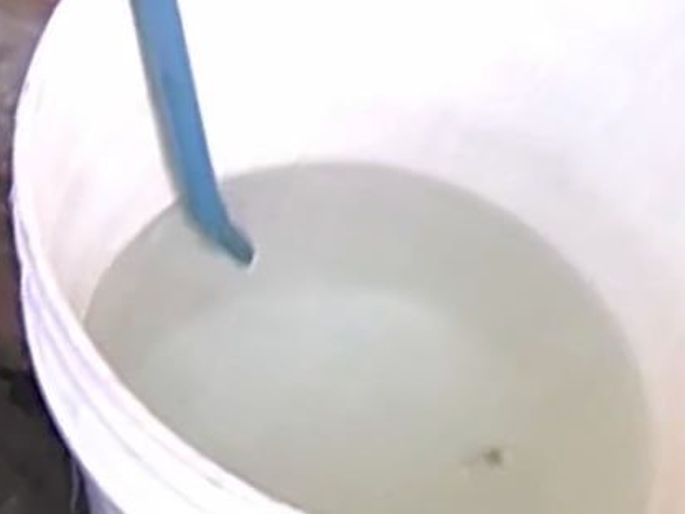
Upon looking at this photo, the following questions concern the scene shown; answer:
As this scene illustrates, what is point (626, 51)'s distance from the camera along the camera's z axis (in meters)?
0.616

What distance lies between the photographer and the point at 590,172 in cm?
65.9

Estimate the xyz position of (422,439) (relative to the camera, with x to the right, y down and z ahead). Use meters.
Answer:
(0.043, 0.102, 0.730)

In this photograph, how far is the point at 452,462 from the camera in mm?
728

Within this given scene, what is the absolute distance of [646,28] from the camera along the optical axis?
603mm

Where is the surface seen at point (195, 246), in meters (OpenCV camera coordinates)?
(-0.079, -0.005, 0.689)

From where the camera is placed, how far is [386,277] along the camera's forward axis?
28.47 inches

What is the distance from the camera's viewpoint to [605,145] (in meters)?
0.647

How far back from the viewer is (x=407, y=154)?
2.317 ft

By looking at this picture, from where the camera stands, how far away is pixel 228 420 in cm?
72.5

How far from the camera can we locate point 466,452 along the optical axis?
2.382 feet
